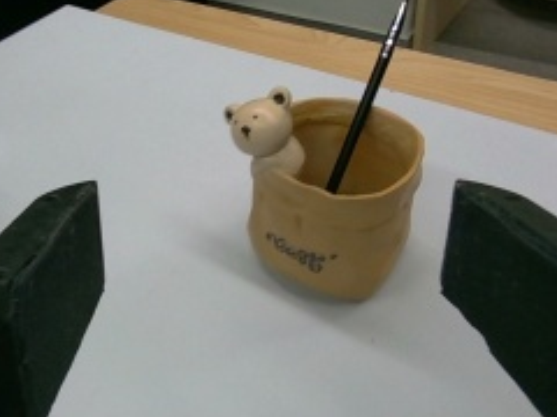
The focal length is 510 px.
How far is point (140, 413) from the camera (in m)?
0.228
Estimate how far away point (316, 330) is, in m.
0.247
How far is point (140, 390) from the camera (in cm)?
23.6
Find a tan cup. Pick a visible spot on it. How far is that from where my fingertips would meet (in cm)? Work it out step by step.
Where the fingertips would meet: pixel (270, 218), depth ≈ 11.2 cm
Tan cup: pixel (328, 237), depth ≈ 22.2 cm
Forward = object depth - fingertip depth = 22.2 - 11.2 = 11.0 cm
Right of the fingertips ≈ 3.5 cm
Down from the fingertips ≈ 1.6 cm
Distance = √(forward² + right² + down²) = √(11.0² + 3.5² + 1.6²) = 11.7 cm
